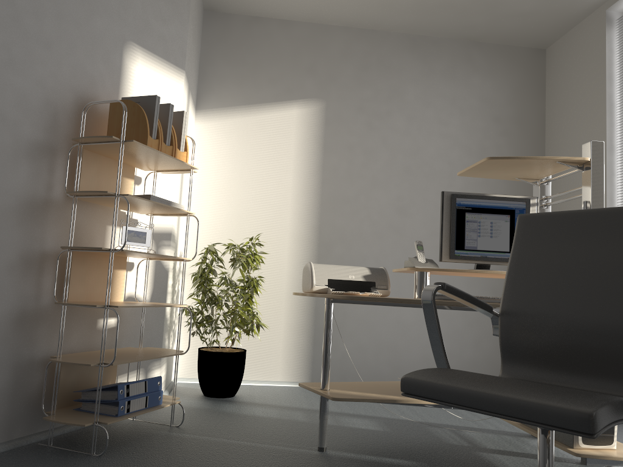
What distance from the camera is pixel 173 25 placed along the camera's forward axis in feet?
11.2

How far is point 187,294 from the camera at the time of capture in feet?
13.8

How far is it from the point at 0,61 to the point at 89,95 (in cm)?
51

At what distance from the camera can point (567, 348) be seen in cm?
158

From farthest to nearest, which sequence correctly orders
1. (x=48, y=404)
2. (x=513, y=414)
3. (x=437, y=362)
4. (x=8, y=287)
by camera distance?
(x=48, y=404), (x=8, y=287), (x=437, y=362), (x=513, y=414)

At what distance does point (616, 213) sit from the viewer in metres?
1.62

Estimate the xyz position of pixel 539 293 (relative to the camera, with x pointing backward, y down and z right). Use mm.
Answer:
(-1679, 187, 711)

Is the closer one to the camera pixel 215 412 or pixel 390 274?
pixel 215 412

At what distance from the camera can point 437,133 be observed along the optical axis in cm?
459

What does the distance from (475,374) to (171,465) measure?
1411 mm

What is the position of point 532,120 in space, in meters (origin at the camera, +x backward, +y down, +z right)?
(-4.71, -0.99, 1.93)

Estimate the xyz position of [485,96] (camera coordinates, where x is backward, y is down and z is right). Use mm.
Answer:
(-4677, -1189, 1506)

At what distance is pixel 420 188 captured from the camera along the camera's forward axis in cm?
452

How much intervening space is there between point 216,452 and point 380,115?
10.1 ft

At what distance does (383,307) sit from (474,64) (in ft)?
7.41

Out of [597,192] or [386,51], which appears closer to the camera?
[597,192]

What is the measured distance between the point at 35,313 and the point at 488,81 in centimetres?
396

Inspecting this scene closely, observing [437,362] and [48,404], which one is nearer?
[437,362]

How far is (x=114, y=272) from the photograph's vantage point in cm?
284

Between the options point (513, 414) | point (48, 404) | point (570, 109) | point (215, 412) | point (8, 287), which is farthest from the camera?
point (570, 109)

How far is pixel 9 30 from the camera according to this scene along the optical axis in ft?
7.55

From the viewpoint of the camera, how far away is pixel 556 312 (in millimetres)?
1618

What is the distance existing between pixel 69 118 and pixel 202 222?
1738 mm
